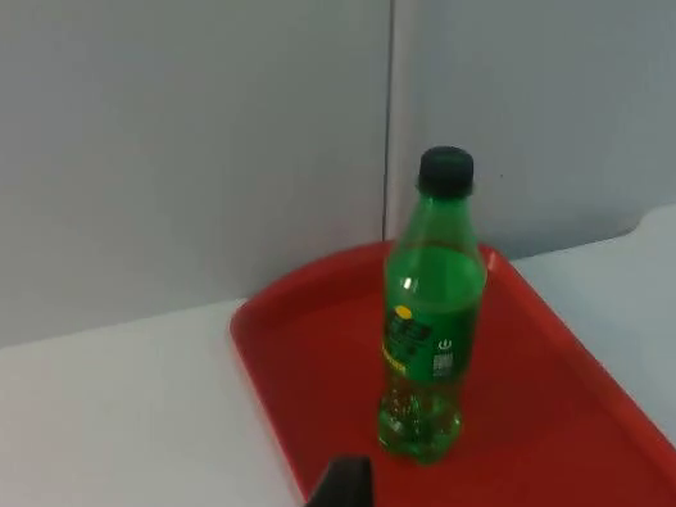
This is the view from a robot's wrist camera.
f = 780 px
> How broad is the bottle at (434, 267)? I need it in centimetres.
Roughly 5.6 centimetres.
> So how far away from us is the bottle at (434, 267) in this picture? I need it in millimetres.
Roughly 446 millimetres.
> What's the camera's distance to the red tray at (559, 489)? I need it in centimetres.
Roughly 55.2 centimetres.
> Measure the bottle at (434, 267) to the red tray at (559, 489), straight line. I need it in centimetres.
Roughly 20.7 centimetres.
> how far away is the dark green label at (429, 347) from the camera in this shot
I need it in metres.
Roughly 0.470 metres.
